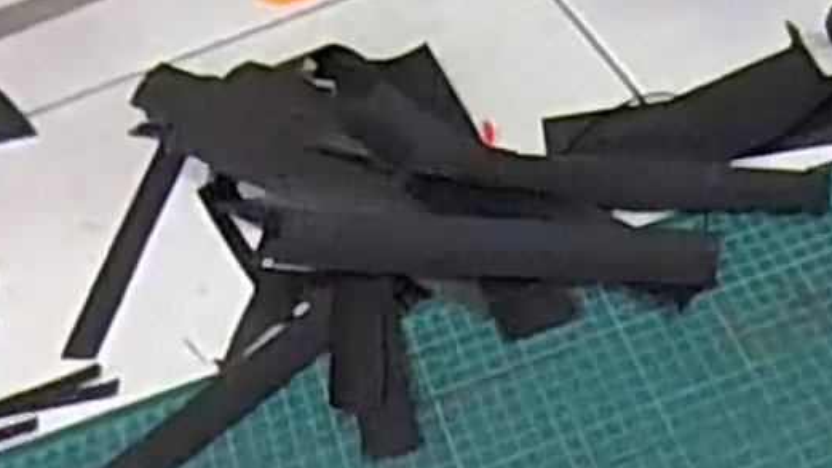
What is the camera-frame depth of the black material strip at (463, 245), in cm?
69.1
